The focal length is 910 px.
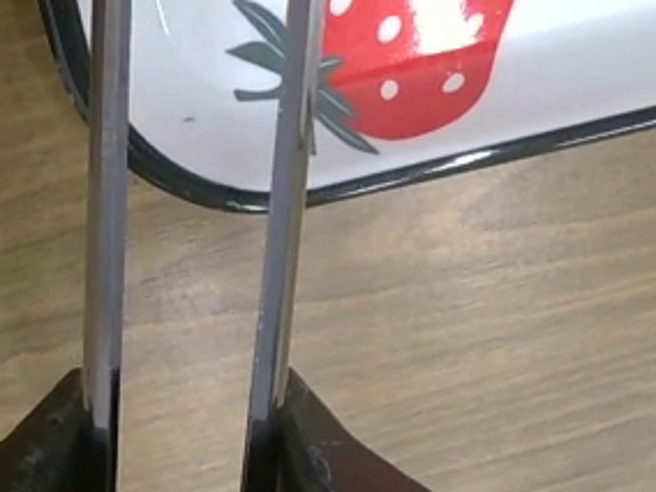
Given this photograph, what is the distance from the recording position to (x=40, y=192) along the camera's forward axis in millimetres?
199

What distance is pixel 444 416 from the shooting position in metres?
0.244

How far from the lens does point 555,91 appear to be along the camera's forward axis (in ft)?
0.698

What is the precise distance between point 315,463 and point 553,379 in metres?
0.159

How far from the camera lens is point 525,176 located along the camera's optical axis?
227 mm

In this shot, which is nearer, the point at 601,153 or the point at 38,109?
the point at 38,109

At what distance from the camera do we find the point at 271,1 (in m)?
0.196

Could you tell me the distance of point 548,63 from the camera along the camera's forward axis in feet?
0.702

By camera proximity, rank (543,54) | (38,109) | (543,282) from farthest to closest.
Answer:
(543,282) > (543,54) > (38,109)

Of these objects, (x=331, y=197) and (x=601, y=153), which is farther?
(x=601, y=153)

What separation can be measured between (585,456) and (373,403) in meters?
0.065

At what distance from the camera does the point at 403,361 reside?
9.26 inches

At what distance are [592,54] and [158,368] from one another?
0.409ft

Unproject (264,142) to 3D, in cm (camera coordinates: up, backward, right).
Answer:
(2.3, -19.8, -1.4)

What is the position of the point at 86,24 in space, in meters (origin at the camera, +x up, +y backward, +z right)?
(0.044, -0.176, -0.048)

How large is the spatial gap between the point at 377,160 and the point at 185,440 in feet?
0.285

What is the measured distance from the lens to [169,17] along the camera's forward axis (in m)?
0.190

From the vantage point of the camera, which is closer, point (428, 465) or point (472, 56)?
point (472, 56)

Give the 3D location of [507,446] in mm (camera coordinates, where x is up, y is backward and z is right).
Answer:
(-54, -251, 47)

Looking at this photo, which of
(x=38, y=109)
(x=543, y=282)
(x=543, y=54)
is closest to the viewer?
(x=38, y=109)

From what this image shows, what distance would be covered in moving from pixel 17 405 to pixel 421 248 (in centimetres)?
10.7

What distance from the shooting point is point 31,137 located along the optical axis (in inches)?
7.66

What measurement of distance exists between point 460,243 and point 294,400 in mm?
112
